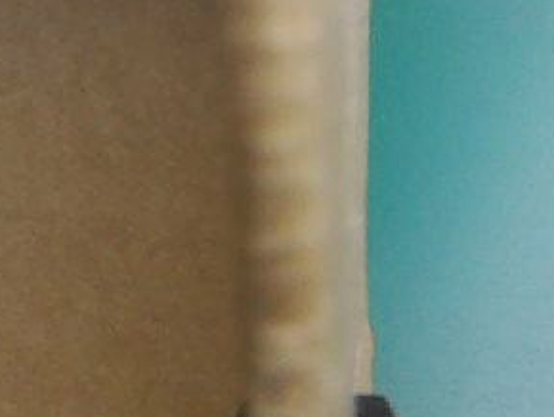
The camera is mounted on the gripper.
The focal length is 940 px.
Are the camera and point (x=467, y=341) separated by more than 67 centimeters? No.
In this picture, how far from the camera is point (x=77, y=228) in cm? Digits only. 16.7
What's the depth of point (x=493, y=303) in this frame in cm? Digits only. 49.6
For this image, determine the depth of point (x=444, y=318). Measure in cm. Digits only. 49.7
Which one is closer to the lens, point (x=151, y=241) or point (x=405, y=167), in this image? point (x=151, y=241)
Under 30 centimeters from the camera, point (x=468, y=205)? No.
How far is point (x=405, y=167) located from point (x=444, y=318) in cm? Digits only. 10.1
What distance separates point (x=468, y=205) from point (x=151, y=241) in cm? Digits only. 38.7
